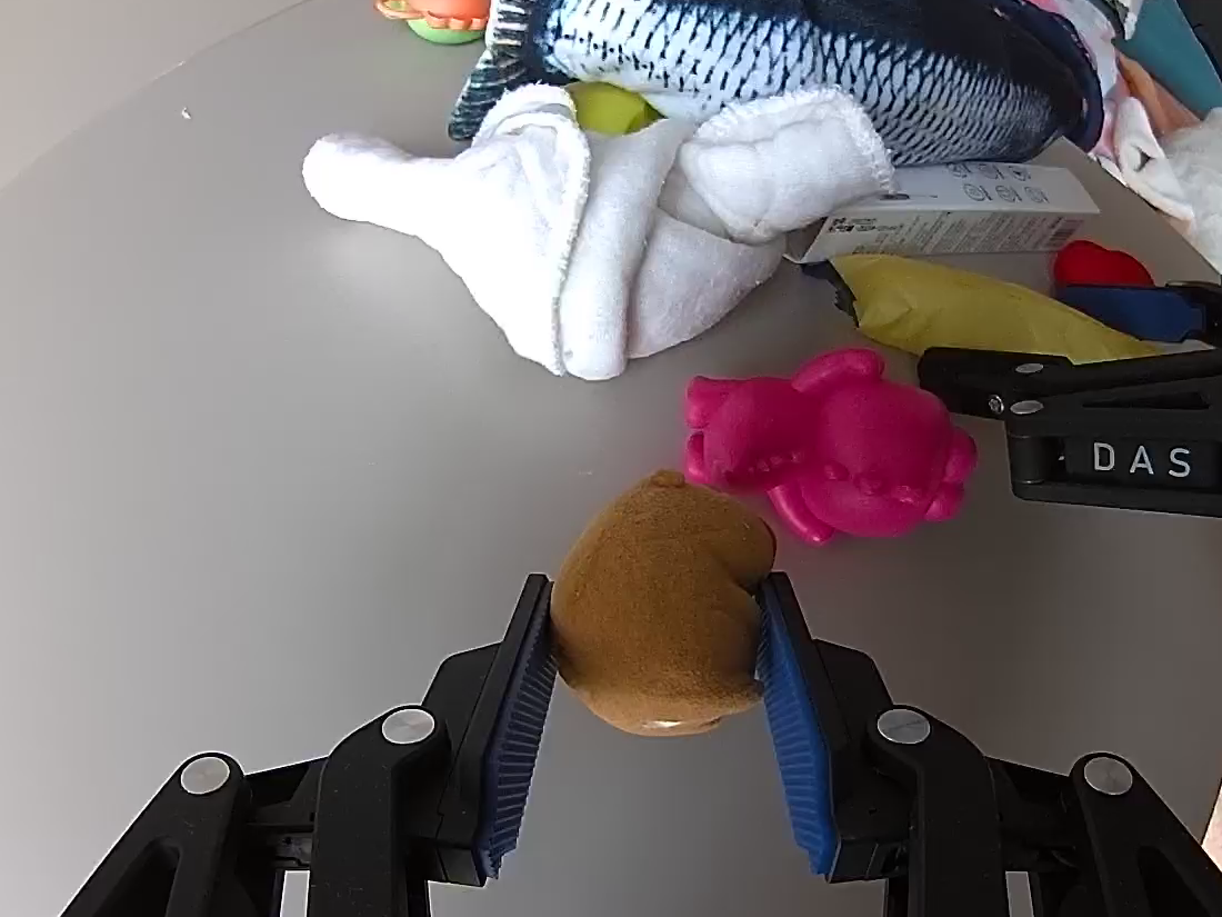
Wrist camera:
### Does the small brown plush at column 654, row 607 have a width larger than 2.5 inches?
no

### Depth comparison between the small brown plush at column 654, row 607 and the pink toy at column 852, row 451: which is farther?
That would be the pink toy.

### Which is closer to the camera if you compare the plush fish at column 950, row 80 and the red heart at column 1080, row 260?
Pretty sure it's the plush fish.

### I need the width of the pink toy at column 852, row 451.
Close to 1.5 inches.

